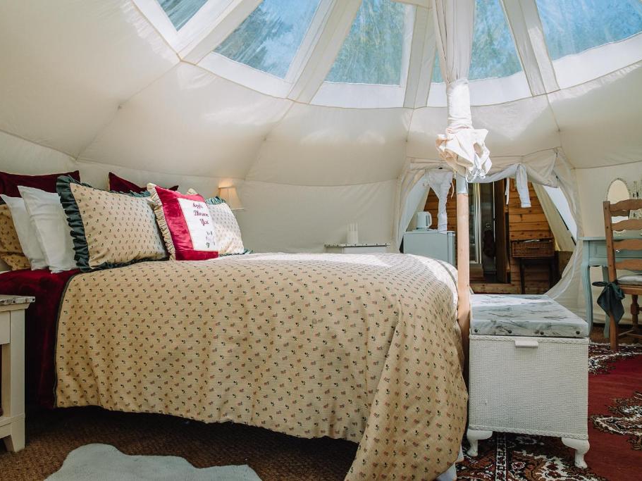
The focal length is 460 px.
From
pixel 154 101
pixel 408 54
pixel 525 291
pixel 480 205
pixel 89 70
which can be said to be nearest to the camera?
pixel 89 70

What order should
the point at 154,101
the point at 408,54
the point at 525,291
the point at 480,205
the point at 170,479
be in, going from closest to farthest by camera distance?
the point at 170,479 → the point at 154,101 → the point at 408,54 → the point at 525,291 → the point at 480,205

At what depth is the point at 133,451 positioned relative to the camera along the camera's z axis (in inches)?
67.9

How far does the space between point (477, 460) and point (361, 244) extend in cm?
305

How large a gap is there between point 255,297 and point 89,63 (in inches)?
71.3

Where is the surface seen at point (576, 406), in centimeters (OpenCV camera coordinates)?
(89, 58, 163)

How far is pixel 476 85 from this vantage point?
13.8ft

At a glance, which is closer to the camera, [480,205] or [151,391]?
[151,391]

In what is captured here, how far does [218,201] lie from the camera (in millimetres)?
3307

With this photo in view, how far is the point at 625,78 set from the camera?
12.1 feet

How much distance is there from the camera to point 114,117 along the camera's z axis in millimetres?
2998

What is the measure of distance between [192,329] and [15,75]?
166 centimetres

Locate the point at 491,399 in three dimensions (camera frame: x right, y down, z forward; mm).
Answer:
(616, 576, 1683)

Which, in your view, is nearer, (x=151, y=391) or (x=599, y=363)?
(x=151, y=391)

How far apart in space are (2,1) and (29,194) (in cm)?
84

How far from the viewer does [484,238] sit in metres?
7.41

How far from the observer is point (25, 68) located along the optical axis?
2.29 meters

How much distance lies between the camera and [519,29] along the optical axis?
3573 mm

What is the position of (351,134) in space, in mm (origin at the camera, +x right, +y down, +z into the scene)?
(293, -1028, 4495)

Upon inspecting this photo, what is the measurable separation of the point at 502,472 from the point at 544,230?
567 centimetres

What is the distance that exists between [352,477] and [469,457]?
0.58 metres

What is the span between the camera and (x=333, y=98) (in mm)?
4155

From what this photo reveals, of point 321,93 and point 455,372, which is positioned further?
point 321,93
